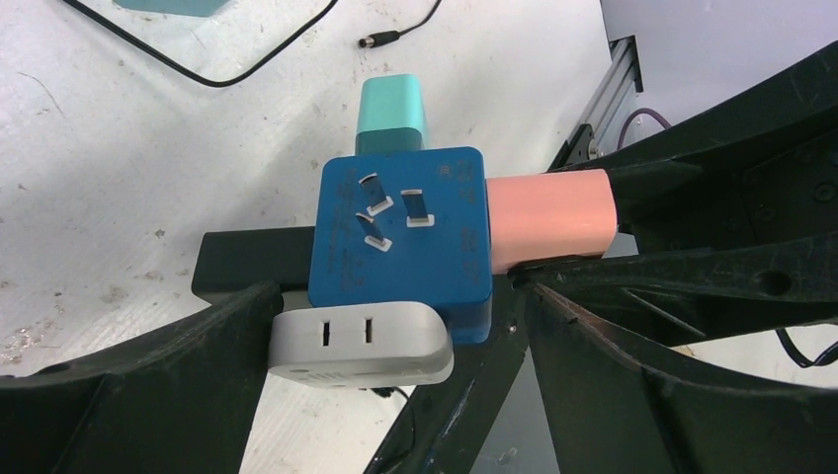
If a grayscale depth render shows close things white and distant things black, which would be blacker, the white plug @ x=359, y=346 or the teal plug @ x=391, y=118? the teal plug
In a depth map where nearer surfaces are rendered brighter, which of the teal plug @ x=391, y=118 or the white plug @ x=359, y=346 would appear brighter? the white plug
